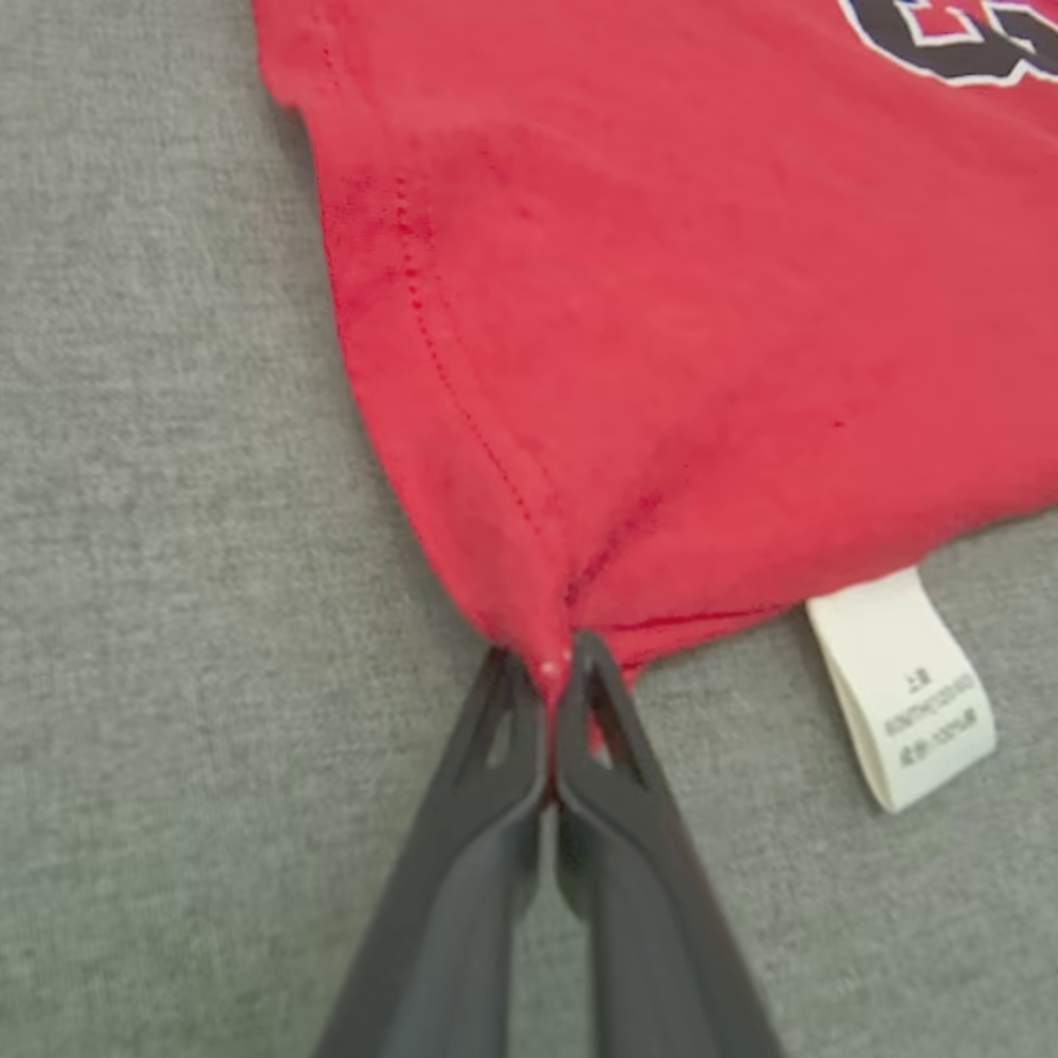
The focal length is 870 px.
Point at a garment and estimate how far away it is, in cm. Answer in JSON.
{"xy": [827, 278], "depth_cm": 15.9}
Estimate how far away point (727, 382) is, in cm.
14.0
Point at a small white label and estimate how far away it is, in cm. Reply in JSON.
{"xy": [921, 727], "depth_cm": 12.4}
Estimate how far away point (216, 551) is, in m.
0.11
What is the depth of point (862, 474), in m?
0.14
